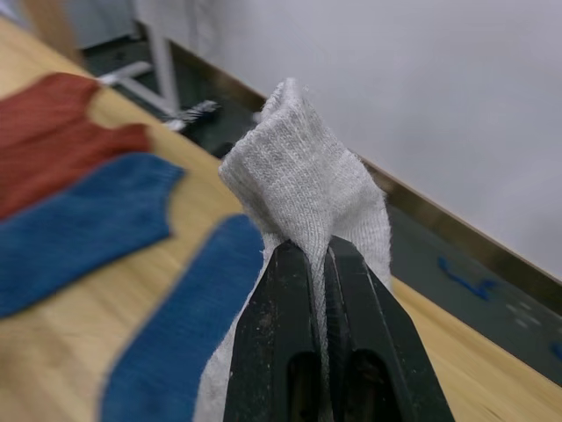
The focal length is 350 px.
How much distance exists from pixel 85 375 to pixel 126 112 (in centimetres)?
25.4

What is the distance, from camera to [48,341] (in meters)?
0.227

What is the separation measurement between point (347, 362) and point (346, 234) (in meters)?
0.052

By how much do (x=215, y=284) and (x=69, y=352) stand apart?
0.104 meters

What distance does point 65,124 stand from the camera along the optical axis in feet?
1.099

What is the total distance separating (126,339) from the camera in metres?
0.230

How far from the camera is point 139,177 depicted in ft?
0.996

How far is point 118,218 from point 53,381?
0.400 feet

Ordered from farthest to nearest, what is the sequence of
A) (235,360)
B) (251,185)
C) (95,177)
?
(95,177)
(251,185)
(235,360)

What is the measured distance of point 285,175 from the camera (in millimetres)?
89

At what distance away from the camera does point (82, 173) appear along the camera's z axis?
0.297 metres

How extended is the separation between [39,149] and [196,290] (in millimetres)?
206

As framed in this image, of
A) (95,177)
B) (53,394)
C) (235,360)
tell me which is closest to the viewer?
(235,360)

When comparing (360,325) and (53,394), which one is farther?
(53,394)

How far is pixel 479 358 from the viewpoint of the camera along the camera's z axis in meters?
0.234

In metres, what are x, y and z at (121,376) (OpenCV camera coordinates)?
(-0.101, 0.105, 0.212)

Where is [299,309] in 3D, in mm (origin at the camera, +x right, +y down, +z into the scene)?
(3, 19, 65)

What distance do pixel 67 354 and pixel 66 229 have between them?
0.096m

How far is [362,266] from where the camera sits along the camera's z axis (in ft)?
0.248

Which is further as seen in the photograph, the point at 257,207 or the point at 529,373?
the point at 529,373

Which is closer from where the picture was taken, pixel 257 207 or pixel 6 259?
pixel 257 207

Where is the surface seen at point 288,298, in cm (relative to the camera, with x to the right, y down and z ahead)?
(0.1, 1.8, 6.7)

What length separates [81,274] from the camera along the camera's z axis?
0.831 feet
